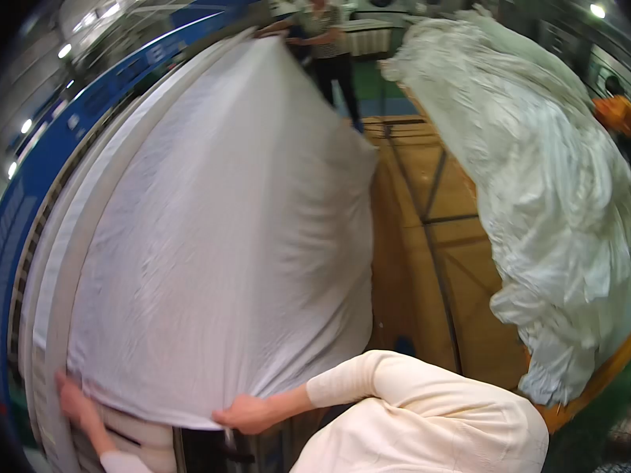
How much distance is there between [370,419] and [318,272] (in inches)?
35.36

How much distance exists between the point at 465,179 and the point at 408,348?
935 millimetres

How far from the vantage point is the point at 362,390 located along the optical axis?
307mm

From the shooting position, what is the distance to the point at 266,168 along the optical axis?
944 mm

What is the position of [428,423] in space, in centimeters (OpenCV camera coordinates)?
(9.9, 16.8, 15.1)

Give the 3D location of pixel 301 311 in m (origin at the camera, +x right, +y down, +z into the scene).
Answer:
(-0.053, 0.278, 0.877)

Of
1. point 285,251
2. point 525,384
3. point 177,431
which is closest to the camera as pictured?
point 177,431

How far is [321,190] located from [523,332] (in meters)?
1.174

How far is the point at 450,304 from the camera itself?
133.4 centimetres

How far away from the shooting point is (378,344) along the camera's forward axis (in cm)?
124.8

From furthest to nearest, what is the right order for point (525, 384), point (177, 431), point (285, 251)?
point (285, 251) > point (525, 384) > point (177, 431)

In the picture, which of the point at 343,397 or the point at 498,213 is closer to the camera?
the point at 343,397

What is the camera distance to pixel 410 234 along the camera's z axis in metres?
1.510

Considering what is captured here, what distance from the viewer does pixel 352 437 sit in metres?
0.205

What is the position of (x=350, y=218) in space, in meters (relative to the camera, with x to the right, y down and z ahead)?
(0.222, -0.113, 1.547)

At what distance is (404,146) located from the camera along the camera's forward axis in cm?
225.2

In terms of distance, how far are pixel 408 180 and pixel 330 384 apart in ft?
5.937

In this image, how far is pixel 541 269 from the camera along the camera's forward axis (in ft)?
1.406

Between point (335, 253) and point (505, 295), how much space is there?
92.2 cm

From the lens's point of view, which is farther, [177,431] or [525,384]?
[525,384]

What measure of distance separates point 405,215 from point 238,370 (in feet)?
4.886

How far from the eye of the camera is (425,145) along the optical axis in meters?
2.444
